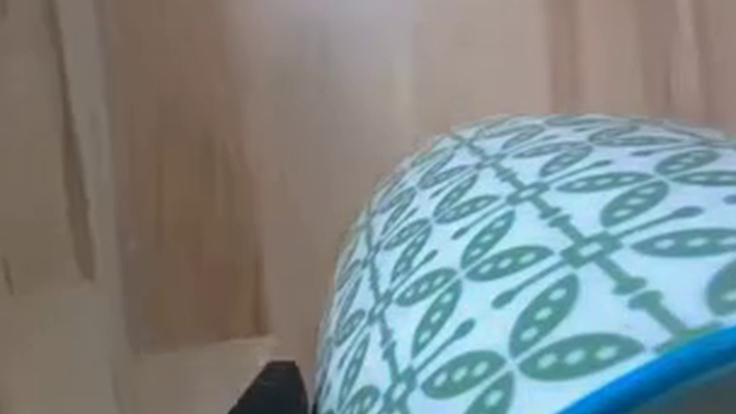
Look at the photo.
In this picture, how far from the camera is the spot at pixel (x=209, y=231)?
Maybe 20.2 cm.
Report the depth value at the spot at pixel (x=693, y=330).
It's 5.8 cm away.
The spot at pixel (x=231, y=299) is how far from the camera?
Maybe 20.3 cm.
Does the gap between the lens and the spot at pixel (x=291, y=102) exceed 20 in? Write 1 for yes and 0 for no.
0
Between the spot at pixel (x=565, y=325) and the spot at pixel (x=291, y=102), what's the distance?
That's roughly 14.6 cm.
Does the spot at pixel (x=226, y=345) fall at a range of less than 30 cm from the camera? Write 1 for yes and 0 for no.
1
